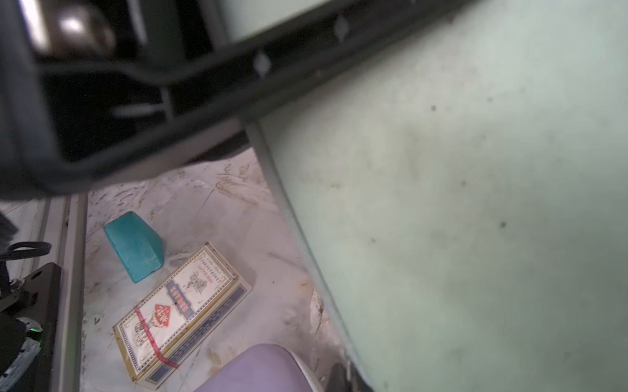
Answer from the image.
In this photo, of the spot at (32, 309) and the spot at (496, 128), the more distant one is the spot at (32, 309).
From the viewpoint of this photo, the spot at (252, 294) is 9.9 in away.
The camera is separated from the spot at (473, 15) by 2.4 in.
